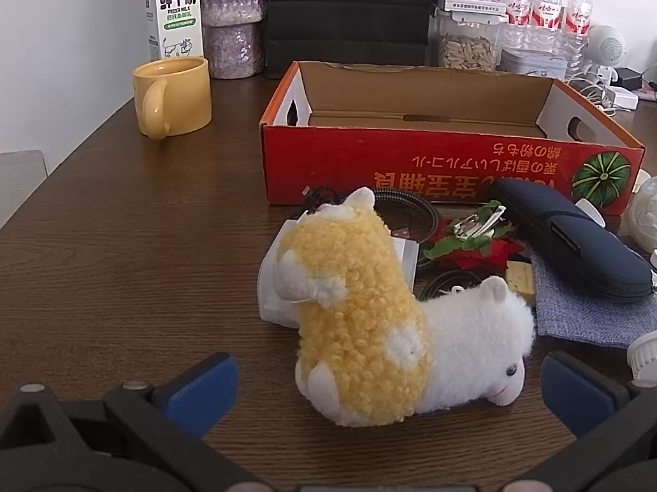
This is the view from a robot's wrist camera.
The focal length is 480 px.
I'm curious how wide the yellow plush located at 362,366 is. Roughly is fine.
That'd be about 53 mm.
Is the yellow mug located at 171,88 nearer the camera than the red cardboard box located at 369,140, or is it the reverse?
The nearer one is the red cardboard box.
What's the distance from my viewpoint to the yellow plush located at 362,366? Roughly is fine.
It's 192 mm away.
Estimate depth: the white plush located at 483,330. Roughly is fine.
I'd say 219 mm.
